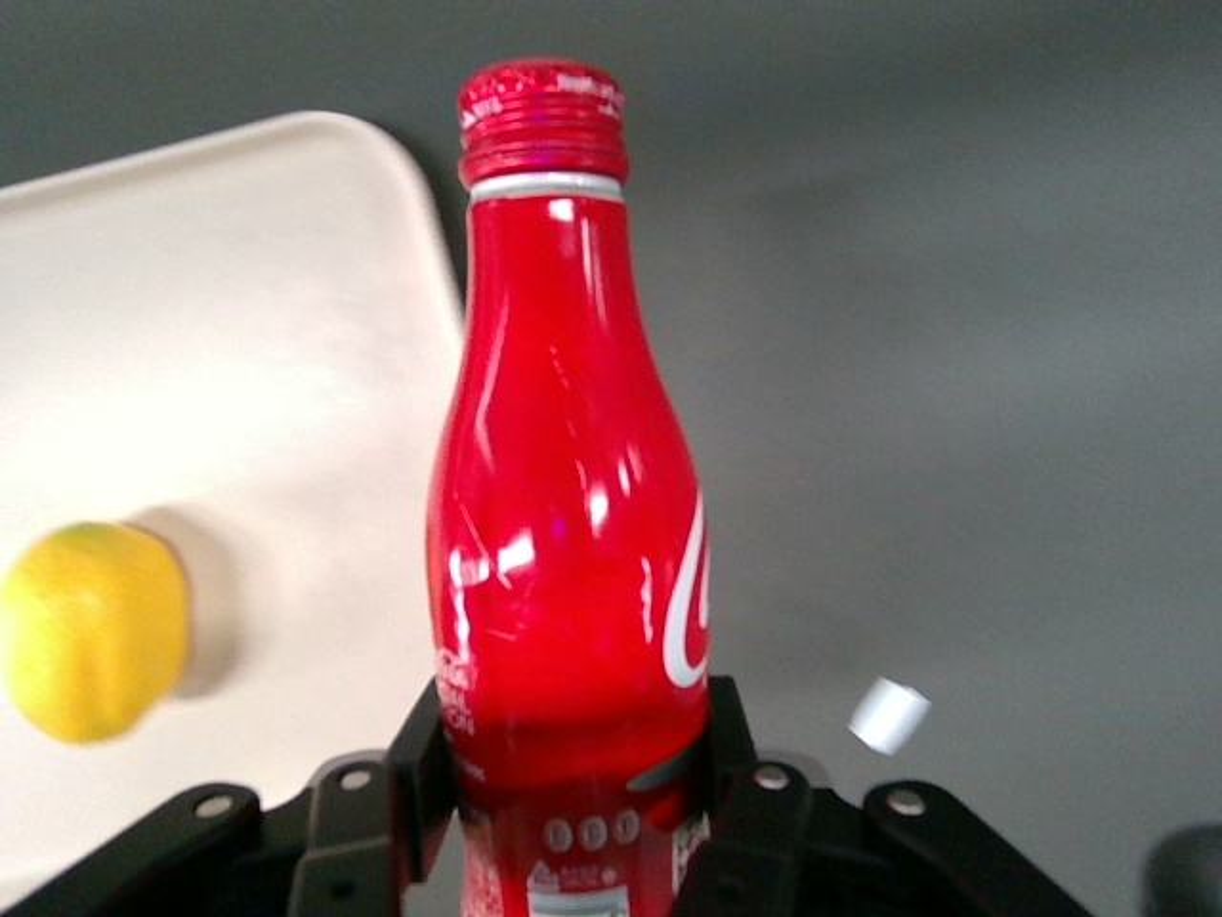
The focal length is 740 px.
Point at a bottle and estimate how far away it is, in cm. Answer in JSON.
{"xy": [566, 543], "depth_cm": 10.9}
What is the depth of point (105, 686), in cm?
24.7
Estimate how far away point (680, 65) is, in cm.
24.8
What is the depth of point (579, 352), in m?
0.112
